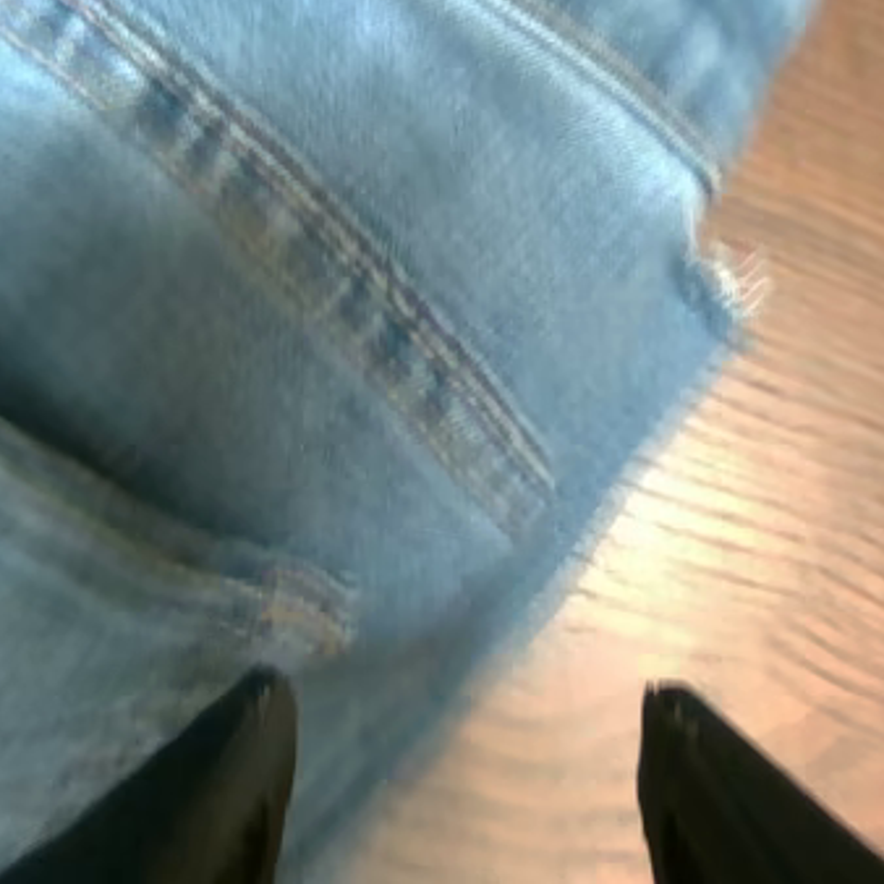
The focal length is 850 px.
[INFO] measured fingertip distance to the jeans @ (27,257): 7.2 cm.
